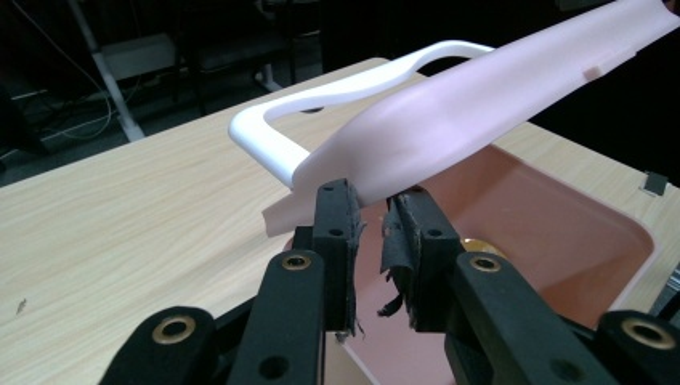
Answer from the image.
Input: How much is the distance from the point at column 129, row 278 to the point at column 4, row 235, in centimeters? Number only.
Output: 17.8
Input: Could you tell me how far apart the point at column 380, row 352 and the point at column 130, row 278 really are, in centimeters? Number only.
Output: 26.0
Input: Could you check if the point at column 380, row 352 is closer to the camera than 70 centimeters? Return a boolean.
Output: True
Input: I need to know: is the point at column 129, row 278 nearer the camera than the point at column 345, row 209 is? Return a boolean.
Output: False
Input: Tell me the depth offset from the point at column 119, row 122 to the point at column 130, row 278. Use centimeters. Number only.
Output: -134.0
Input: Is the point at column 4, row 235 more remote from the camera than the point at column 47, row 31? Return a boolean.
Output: False
